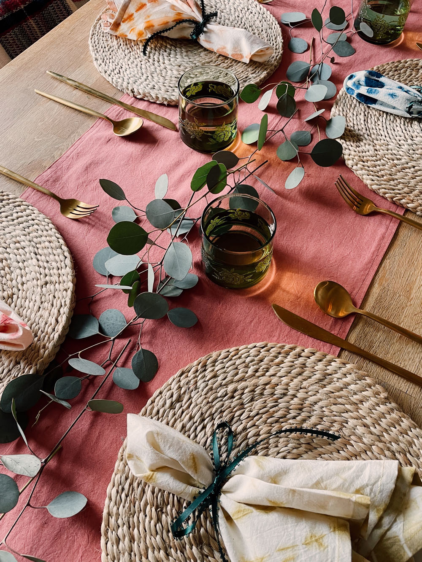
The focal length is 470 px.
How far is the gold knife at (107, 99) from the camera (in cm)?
83.0
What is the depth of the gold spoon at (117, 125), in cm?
80.4
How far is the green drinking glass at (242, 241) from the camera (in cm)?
62.1
